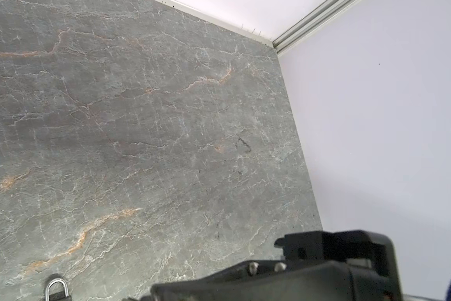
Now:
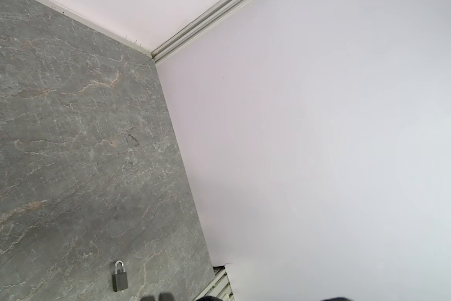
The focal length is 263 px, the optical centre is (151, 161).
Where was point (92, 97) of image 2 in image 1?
[198, 95]
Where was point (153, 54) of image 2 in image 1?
[275, 43]
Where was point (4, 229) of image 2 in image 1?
[96, 235]
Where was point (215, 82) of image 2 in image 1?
[365, 72]
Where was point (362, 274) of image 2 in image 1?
out of view
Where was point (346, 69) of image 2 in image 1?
out of view
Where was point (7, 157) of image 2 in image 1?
[105, 160]
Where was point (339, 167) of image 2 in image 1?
out of view
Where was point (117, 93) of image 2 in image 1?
[228, 91]
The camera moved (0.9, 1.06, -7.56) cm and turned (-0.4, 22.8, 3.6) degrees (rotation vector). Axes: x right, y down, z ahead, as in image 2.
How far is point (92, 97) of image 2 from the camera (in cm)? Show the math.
Match in image 1: (198, 95)
Lens distortion: small
With the camera's turn undone = (198, 95) rotated by (0.4, -22.8, -3.6) degrees = (88, 93)
Shift in x = 88 - 92 = -4 px, too small to triangulate
Depth ~ 61.3 cm
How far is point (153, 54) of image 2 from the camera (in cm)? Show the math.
Match in image 1: (275, 43)
Lens distortion: small, but non-square pixels can throw off triangulation
Depth ~ 94.6 cm
